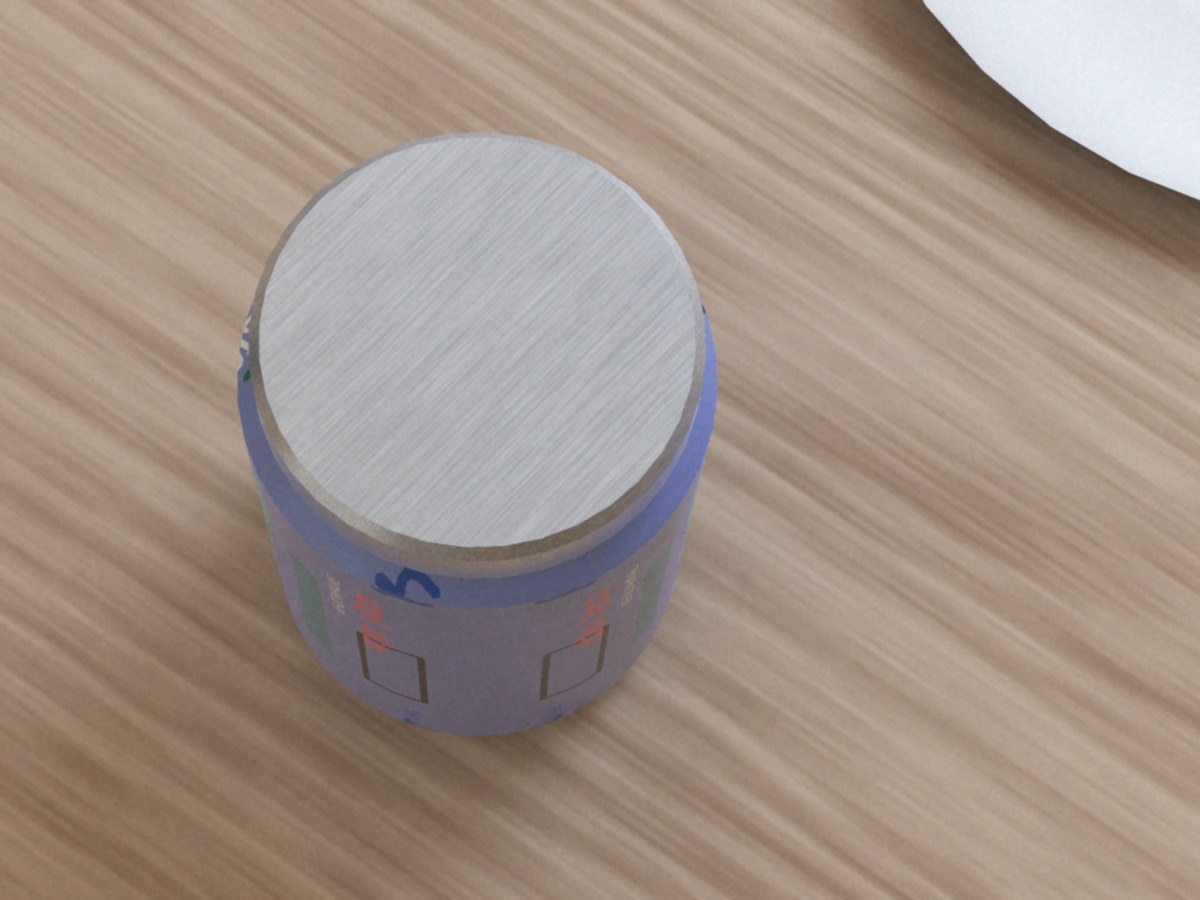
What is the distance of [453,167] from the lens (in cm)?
48.8

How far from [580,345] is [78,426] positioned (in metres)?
0.172

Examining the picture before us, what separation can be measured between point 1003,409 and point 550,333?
17.2cm

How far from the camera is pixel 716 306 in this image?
623 millimetres

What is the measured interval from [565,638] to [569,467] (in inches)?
2.25

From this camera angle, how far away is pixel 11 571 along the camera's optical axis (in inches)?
23.51

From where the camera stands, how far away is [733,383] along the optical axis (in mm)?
618

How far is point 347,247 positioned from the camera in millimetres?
482

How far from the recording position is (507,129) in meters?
0.635

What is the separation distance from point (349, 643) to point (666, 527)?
0.260 ft

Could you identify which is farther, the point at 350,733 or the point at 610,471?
the point at 350,733

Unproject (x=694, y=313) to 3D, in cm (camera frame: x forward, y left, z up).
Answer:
(48.1, -1.7, 2.4)

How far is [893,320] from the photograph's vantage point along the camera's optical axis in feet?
2.047

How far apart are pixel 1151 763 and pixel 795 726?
77mm

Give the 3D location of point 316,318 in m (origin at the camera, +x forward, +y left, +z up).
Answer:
(0.478, 0.049, 0.023)

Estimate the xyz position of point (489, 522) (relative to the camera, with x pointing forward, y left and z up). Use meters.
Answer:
(0.468, 0.019, -0.012)

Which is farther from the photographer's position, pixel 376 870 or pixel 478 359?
pixel 376 870

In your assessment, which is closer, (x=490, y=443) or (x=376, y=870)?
(x=490, y=443)

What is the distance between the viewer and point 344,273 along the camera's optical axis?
48.1 centimetres

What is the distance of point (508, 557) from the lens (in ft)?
1.534

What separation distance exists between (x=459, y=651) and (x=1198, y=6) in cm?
25.7
